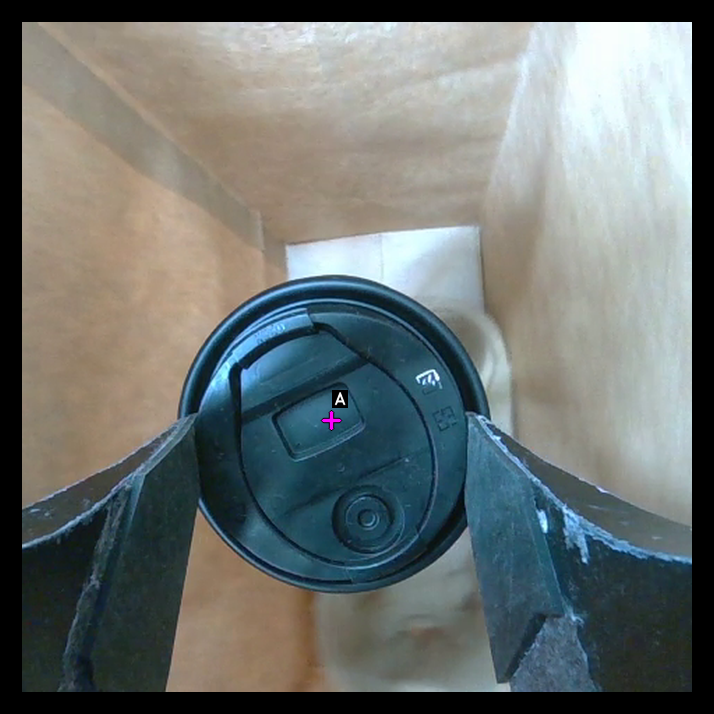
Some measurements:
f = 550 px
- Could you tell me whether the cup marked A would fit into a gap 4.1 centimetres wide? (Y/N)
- N
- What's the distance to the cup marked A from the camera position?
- approximately 14.0 centimetres
